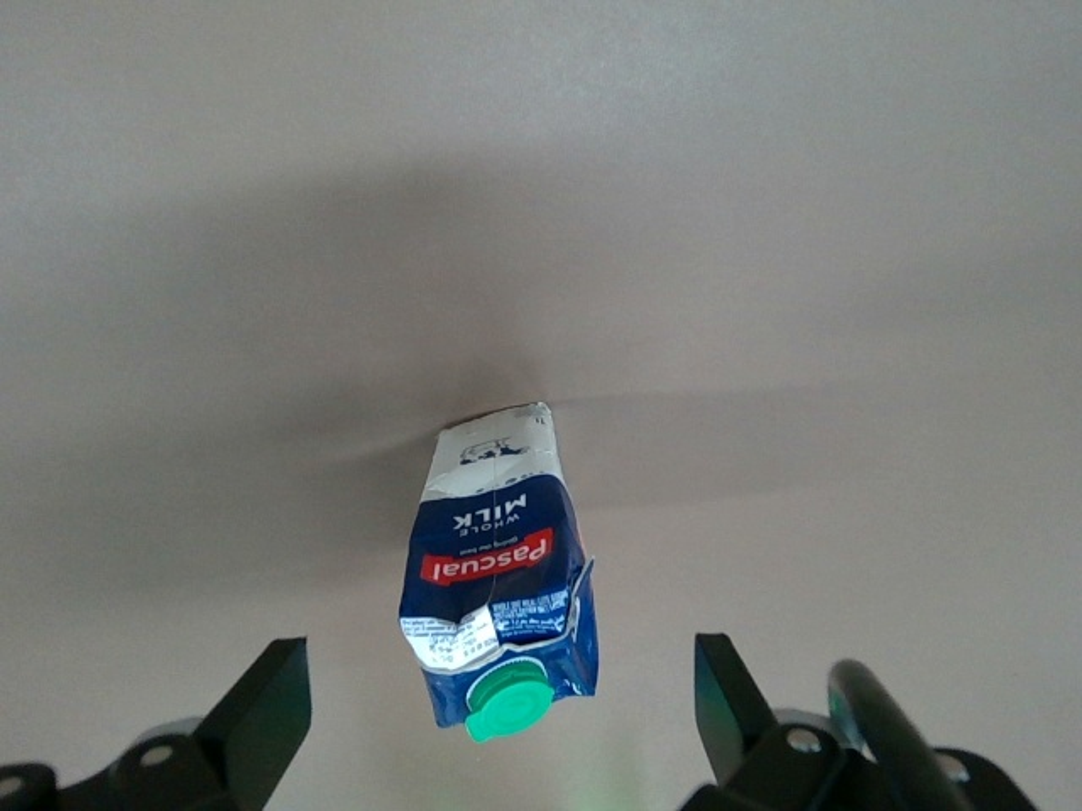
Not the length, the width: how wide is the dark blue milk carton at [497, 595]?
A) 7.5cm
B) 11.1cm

A

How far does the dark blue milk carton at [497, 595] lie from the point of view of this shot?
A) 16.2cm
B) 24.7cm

B

